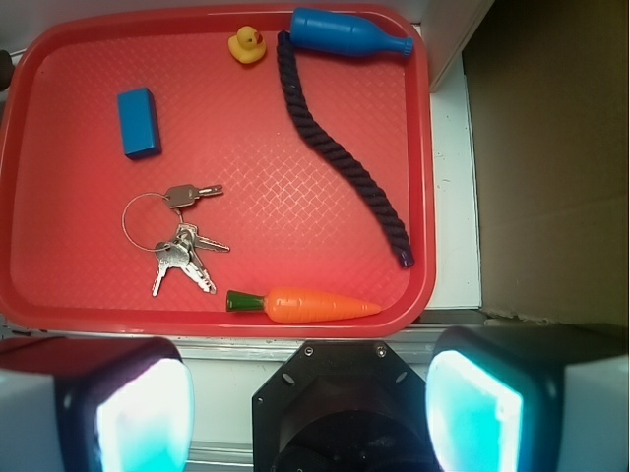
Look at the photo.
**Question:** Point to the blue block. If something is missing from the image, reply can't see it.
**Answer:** (x=139, y=122)

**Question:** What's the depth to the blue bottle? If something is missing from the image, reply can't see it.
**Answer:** Around 25.4 centimetres.

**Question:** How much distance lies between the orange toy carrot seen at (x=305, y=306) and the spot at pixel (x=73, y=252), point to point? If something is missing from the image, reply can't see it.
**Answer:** My estimate is 20.5 centimetres.

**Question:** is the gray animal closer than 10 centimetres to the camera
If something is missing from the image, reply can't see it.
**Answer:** can't see it

